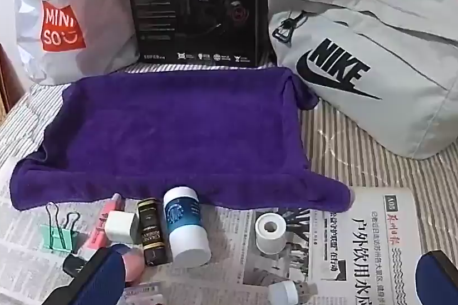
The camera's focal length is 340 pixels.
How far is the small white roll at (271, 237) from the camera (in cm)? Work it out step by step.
Real span ≈ 3.9 cm
Edge pixels: (271, 212), (271, 254)
Apparent span = 254 - 212 = 42 px
Distance = focal length · real span / apparent span = 340 · 3.9 / 42 = 31.6 cm
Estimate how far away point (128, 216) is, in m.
0.32
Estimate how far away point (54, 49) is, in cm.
45.9
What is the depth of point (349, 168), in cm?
40.3
